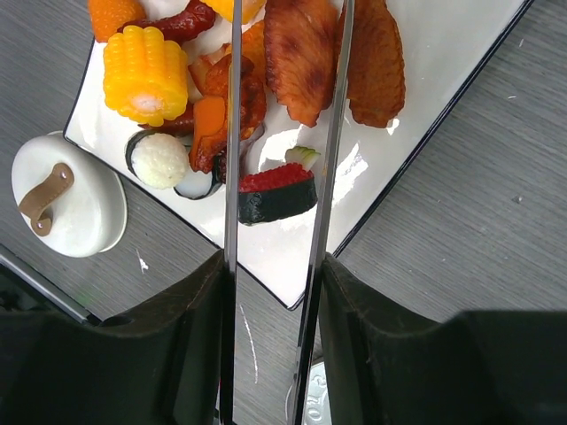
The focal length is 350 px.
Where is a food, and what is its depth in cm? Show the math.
Position in the image: (144, 84)
Opposite edges: (145, 28), (145, 123)
Apparent size = 123 − 28 = 95 px
Physical size ≈ 5.1 cm
Distance = focal length × physical size ÷ apparent size = 350 × 5.1 ÷ 95 = 18.8 cm
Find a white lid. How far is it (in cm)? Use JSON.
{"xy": [89, 214], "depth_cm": 27.6}
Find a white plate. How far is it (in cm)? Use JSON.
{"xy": [449, 35], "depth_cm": 16.0}
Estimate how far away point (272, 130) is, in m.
0.213
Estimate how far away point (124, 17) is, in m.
0.205
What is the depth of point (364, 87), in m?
0.173
